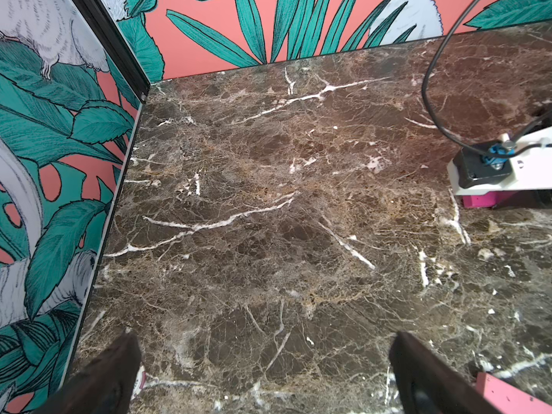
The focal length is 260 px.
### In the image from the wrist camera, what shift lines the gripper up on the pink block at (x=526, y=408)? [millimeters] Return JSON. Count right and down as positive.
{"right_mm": 225, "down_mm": 163}

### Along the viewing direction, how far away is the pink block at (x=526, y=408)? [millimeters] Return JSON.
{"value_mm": 223}

